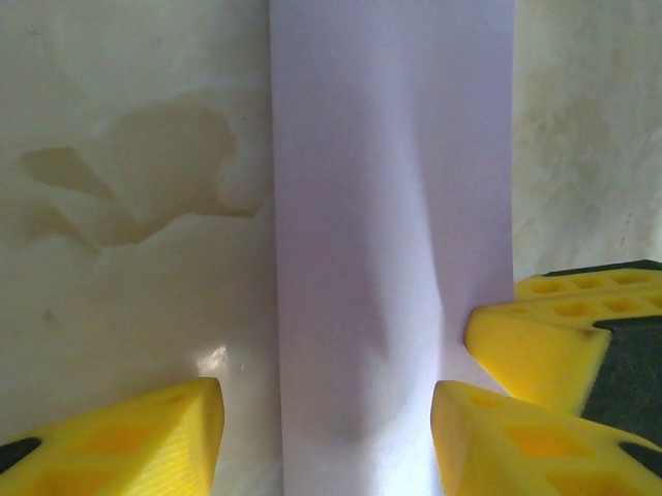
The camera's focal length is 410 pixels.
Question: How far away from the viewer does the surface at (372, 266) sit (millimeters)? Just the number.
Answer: 110

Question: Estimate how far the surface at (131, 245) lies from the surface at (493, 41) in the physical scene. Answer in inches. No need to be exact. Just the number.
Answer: 5

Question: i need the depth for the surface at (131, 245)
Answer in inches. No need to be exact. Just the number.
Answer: 3

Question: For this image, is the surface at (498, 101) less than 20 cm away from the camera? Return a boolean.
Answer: true

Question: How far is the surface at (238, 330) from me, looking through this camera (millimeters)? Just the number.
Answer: 103

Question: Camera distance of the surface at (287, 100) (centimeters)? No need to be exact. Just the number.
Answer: 10

